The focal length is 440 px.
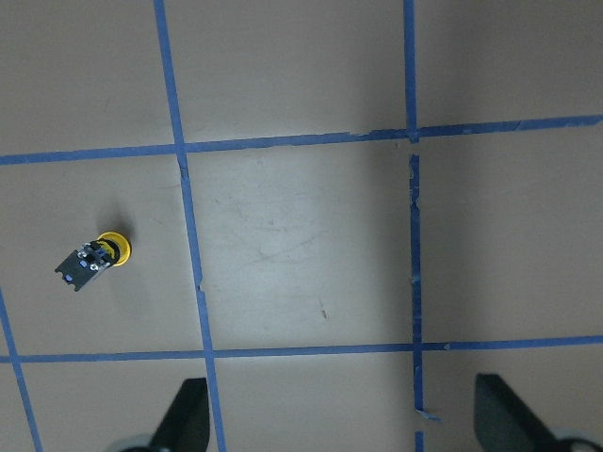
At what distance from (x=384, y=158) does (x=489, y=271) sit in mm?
168

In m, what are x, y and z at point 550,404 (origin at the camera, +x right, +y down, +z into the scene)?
(0.287, 0.206, 0.507)

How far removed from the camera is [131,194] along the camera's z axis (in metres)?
0.471

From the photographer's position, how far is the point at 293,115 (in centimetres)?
44.1

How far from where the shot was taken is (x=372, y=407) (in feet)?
1.706

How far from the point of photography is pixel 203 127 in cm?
44.9

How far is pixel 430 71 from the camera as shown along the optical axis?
0.424 meters

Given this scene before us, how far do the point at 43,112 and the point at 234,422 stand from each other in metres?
0.412

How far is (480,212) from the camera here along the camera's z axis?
455 mm

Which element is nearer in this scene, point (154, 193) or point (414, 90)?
point (414, 90)

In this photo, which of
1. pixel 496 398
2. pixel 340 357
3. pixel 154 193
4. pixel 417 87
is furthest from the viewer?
pixel 340 357

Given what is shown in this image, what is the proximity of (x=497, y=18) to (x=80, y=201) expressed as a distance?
463mm

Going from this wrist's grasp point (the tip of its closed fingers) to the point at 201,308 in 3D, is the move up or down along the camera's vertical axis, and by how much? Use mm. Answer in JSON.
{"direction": "down", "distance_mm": 35}

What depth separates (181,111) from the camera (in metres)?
0.447

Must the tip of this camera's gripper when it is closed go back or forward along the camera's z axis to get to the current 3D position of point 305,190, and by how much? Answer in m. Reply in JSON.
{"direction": "forward", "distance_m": 0.299}

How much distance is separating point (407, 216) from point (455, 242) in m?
0.059

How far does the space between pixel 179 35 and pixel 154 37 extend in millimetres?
26

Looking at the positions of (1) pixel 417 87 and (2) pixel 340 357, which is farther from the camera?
(2) pixel 340 357

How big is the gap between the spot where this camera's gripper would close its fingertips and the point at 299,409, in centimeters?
40.0

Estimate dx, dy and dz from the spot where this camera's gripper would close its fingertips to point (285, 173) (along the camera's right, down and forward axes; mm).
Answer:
(-31, -114, 296)

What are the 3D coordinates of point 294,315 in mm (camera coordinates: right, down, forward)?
(-11, 100, 496)

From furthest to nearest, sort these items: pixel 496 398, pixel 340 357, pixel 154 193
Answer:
pixel 340 357 > pixel 154 193 > pixel 496 398

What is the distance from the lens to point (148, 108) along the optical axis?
0.448 meters

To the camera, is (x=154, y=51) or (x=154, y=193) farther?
(x=154, y=193)

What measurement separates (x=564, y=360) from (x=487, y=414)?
43.9cm

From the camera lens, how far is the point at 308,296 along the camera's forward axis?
48.9 cm

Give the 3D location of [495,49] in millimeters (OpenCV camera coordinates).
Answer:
(182, -170, 416)
